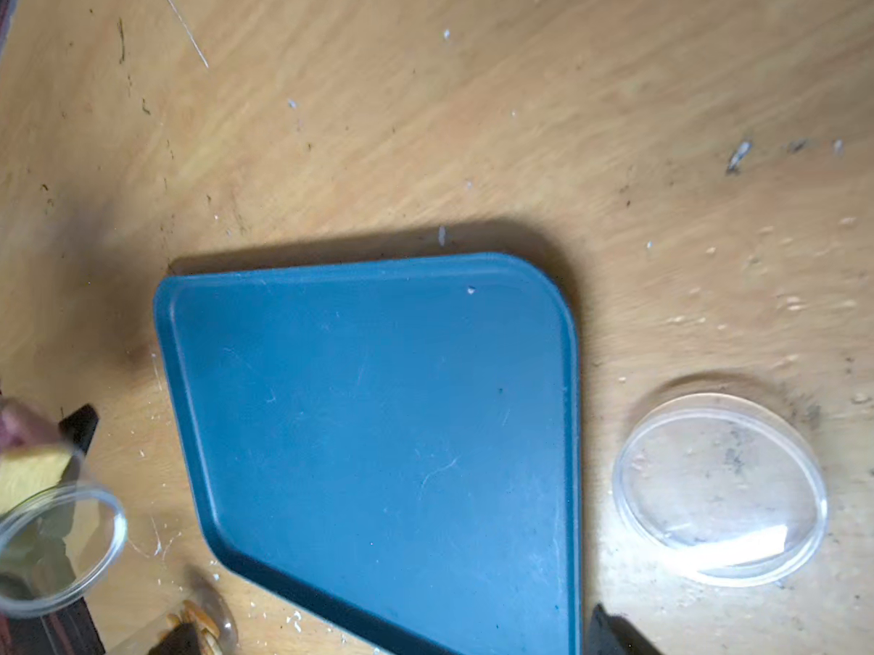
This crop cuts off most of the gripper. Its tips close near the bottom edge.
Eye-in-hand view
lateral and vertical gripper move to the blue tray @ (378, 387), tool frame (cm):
left 0.8, down 3.6
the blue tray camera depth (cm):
26.1
